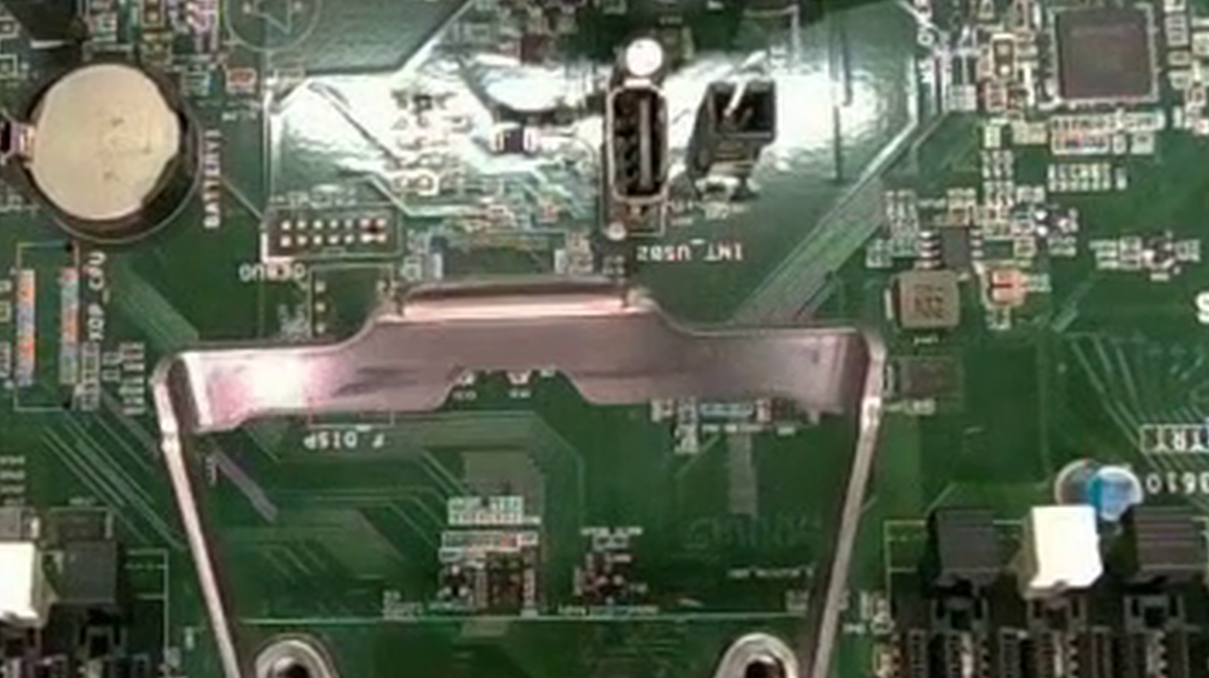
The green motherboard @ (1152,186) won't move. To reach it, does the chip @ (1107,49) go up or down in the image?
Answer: down
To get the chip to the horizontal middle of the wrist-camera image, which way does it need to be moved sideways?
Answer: left
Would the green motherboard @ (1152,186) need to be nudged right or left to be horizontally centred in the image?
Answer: left
